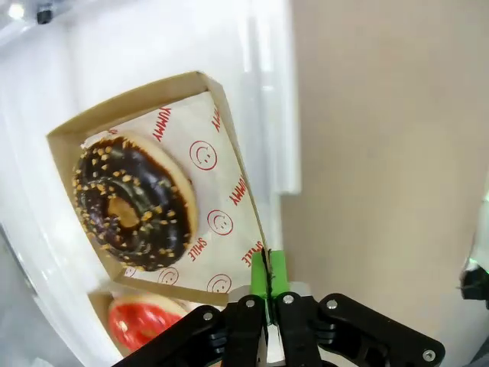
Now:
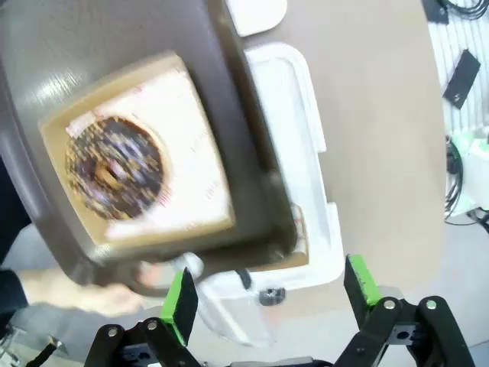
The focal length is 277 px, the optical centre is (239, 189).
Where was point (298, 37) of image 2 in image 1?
out of view
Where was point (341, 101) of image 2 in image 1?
[375, 92]
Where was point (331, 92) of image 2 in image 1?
[360, 72]
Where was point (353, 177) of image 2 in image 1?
[370, 232]
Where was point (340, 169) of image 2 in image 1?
[353, 216]
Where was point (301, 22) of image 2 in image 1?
out of view
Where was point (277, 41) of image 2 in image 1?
out of view
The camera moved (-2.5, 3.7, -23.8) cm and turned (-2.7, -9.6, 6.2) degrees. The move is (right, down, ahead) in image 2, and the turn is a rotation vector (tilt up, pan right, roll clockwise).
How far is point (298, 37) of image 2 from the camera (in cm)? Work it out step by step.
Same point in image 1: out of view, so can't triangulate
Estimated depth ~ 38.7 cm
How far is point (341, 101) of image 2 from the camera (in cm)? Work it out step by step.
Same point in image 1: (375, 92)
Lens distortion: too large to triangulate
Estimated depth ~ 42.8 cm
